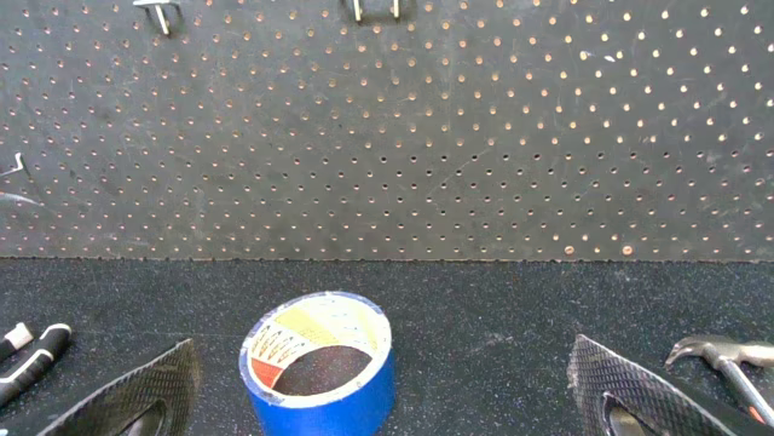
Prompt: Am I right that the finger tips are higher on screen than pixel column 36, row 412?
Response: yes

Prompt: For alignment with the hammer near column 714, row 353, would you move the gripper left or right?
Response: right

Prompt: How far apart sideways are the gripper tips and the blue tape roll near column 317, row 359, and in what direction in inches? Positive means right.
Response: -2.1

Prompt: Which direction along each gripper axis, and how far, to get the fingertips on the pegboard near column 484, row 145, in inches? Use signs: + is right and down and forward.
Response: +3.0, +1.0, +9.6

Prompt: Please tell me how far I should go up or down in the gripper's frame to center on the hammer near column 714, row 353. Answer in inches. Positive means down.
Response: +5.1

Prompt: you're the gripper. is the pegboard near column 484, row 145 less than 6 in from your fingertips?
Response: no

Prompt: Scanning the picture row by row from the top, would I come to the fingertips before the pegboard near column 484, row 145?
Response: no

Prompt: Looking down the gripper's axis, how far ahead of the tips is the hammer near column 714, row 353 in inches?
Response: 4.8

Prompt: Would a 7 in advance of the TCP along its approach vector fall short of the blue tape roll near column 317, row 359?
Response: no

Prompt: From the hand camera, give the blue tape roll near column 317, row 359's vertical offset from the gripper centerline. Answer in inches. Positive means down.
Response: +6.1

